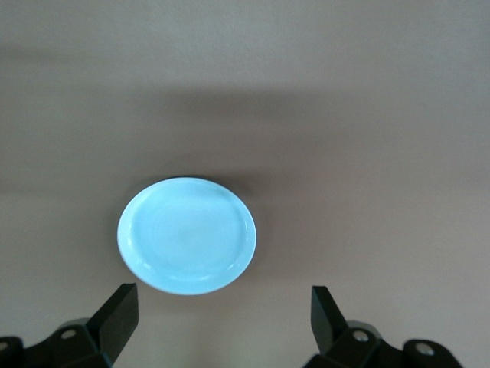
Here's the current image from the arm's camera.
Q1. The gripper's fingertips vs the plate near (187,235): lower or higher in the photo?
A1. Lower.

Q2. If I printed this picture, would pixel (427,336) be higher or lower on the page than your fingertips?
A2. Lower.

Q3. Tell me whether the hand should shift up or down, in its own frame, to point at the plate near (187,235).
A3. Down.

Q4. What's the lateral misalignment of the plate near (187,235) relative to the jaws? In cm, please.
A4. Left 7.0 centimetres.

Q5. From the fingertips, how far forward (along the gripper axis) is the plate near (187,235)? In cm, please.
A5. ~25.2 centimetres.

